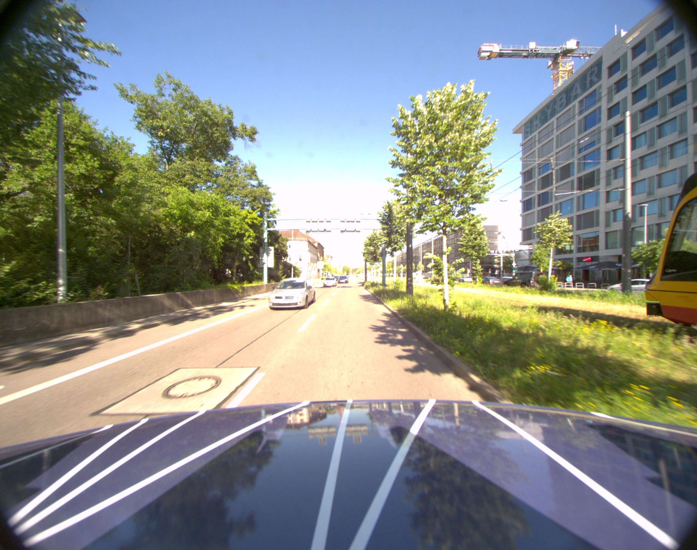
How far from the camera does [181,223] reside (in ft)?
47.6

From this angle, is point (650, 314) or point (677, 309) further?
point (650, 314)

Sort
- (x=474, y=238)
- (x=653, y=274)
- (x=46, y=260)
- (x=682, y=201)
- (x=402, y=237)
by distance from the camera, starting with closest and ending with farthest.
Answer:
(x=682, y=201) < (x=653, y=274) < (x=46, y=260) < (x=402, y=237) < (x=474, y=238)

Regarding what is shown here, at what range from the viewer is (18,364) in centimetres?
480

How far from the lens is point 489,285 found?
23.9 meters

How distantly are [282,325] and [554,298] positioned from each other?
15290 mm

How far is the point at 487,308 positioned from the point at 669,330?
4.65 m

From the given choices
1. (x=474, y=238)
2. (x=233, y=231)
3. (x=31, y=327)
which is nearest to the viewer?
(x=31, y=327)

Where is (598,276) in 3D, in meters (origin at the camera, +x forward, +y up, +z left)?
(36.91, 0.19, -37.51)

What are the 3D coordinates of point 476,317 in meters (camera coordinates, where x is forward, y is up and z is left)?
(7.50, -1.21, -3.87)

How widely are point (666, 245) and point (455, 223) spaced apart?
13.8ft

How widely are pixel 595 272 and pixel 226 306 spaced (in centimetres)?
5020

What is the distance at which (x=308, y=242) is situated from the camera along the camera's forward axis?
7419 cm

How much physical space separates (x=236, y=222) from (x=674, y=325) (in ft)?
67.2

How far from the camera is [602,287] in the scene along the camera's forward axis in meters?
6.27

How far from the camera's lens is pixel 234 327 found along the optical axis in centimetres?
834

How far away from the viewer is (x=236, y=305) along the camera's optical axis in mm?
13793

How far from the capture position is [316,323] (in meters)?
8.47

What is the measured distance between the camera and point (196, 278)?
15.0m

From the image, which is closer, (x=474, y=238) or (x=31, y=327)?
(x=31, y=327)

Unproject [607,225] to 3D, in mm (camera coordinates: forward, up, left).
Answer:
(33499, 7124, -35325)

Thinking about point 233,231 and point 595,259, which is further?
point 595,259

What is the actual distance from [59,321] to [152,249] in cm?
903
